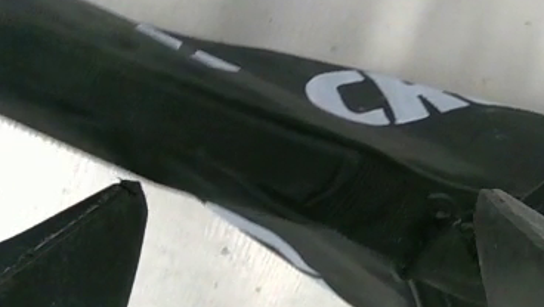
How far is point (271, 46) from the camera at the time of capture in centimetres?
36.3

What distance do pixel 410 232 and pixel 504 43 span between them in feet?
0.85

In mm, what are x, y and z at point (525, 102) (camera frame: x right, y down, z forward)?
(165, -33, 403)

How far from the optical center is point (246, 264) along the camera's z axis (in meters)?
0.38

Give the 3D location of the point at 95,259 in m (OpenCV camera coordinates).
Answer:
(-0.034, 0.020, 0.128)

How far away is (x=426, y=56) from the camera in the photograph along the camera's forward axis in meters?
0.38

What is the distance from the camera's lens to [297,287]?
0.39m

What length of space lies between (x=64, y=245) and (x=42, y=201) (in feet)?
0.83

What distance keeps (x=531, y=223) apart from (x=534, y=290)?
0.044 feet

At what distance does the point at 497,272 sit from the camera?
130 millimetres

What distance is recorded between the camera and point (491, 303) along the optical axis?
0.13 m

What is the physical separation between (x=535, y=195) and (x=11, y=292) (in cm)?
13.9

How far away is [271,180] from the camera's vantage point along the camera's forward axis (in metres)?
0.15

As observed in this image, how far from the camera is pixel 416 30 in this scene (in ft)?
1.24

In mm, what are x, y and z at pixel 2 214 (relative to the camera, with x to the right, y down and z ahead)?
(-140, 32, 348)

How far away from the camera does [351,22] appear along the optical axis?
1.212 ft

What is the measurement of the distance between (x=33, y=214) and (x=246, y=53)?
0.465ft

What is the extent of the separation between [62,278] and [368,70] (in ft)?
0.94
